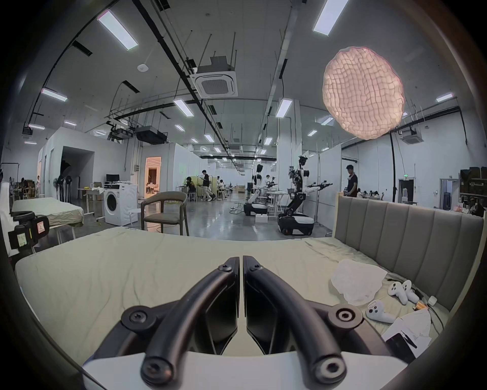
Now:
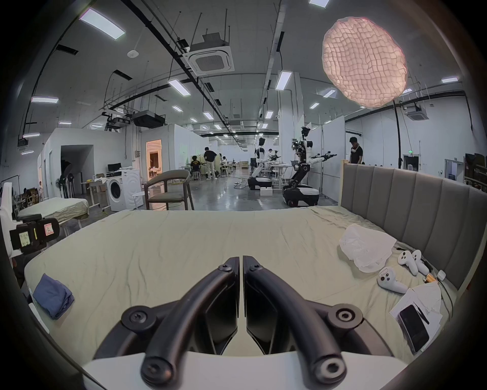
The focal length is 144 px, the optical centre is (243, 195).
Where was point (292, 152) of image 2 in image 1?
[288, 179]
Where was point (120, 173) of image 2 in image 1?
[118, 186]
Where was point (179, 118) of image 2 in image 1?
[181, 137]
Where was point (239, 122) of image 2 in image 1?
[239, 146]
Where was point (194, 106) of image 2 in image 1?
[197, 127]
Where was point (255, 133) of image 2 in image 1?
[253, 159]
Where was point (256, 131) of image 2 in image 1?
[254, 157]
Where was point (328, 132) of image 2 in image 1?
[324, 160]
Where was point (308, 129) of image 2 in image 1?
[305, 159]
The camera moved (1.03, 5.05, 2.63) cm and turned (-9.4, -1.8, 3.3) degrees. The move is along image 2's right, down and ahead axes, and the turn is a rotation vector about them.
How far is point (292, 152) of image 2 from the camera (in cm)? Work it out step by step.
Match in image 1: (288, 179)
Lens distortion: small
With the camera's turn undone = (288, 179) rotated by (9.4, 1.8, -3.3) degrees = (293, 151)
Shift in x = 293 - 292 = 1 px, too small to triangulate
Depth ≈ 575.9 cm
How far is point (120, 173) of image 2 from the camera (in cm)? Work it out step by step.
Match in image 1: (118, 186)
Lens distortion: too large to triangulate
Depth ≈ 211.6 cm
